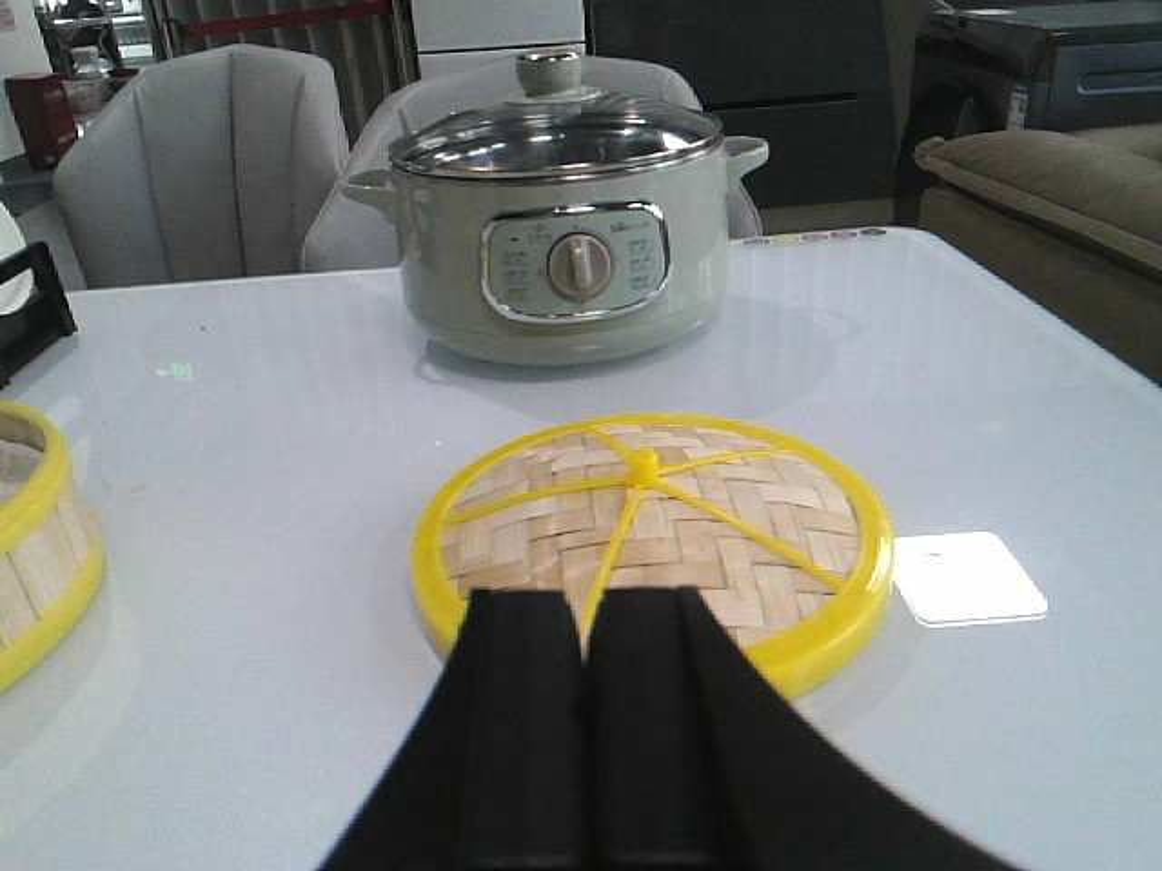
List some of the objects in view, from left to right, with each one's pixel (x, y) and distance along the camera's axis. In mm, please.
gray upholstered chair: [216, 162]; 1486 mm
gray upholstered chair: [345, 234]; 940 mm
black plastic object: [489, 775]; 79 mm
green electric cooking pot: [563, 222]; 551 mm
black plastic object: [779, 795]; 74 mm
yellow bamboo steamer lid: [790, 550]; 376 mm
white square card: [950, 579]; 399 mm
brown cushion: [1108, 198]; 1225 mm

